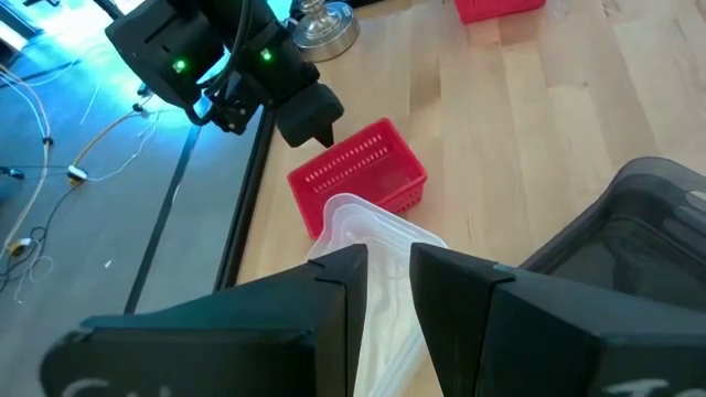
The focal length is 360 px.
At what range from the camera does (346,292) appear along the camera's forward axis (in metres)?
0.069

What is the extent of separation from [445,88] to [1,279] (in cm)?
286.0

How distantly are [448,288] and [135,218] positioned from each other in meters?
2.345

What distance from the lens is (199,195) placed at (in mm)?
1961

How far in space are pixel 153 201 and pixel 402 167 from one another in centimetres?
199.8

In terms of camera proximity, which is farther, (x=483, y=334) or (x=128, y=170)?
(x=128, y=170)

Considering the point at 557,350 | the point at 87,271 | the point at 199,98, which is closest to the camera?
the point at 557,350

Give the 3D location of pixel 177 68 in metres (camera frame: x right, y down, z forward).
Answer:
(-0.145, -0.108, 0.288)

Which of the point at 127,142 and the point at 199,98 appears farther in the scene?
the point at 127,142

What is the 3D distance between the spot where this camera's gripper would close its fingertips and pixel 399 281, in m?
0.316

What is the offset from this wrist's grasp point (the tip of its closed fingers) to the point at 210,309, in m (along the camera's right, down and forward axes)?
(-0.031, -0.004, -0.058)

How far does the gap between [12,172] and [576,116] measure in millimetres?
3703

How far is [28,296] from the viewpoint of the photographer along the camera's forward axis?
78.21 inches

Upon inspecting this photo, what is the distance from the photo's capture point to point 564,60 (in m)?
0.508

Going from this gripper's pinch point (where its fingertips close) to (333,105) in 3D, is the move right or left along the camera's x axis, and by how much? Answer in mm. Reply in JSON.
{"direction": "left", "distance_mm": 31}

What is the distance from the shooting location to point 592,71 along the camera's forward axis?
1.584ft

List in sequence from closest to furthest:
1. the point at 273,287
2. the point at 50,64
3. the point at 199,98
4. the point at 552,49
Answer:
the point at 273,287, the point at 199,98, the point at 552,49, the point at 50,64

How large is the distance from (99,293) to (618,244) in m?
2.196

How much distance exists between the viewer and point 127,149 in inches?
95.98

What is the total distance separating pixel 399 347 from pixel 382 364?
0.026 meters

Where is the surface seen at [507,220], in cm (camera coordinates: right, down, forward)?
(17.6, 2.1, 41.3)

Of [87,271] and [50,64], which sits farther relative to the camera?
[50,64]

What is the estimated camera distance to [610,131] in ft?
1.405

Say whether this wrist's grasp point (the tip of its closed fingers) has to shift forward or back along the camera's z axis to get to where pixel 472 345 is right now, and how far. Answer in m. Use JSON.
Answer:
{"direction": "back", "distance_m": 0.047}

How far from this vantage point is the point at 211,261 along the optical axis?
169.4 centimetres

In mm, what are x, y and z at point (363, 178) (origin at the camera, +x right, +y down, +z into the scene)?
(11, -34, 505)

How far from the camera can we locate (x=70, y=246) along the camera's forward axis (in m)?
2.096
